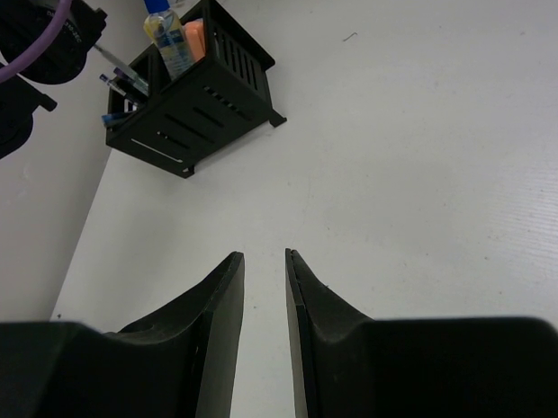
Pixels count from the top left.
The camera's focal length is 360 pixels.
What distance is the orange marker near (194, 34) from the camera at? 0.375 m
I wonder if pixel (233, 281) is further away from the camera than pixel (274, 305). nope
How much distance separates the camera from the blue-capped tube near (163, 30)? 0.368 m
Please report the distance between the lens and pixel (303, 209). 0.398 m
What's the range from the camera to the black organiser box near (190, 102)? 0.393 m
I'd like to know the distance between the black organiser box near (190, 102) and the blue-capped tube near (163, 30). 0.076 m
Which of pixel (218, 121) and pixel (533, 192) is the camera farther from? pixel (218, 121)
